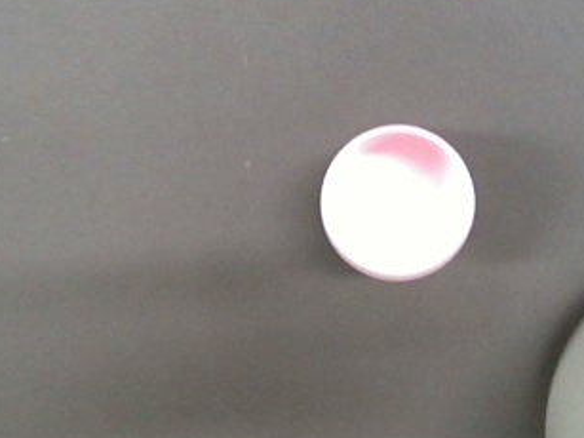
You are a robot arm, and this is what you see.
the surface at 257,221 observed depth ... 47.3 centimeters
the surface at 191,368 depth value ... 50.6 centimeters
the surface at 210,119 depth value ... 46.3 centimeters
distance between the surface at 210,119 and the surface at 552,193 ... 21.2 centimeters
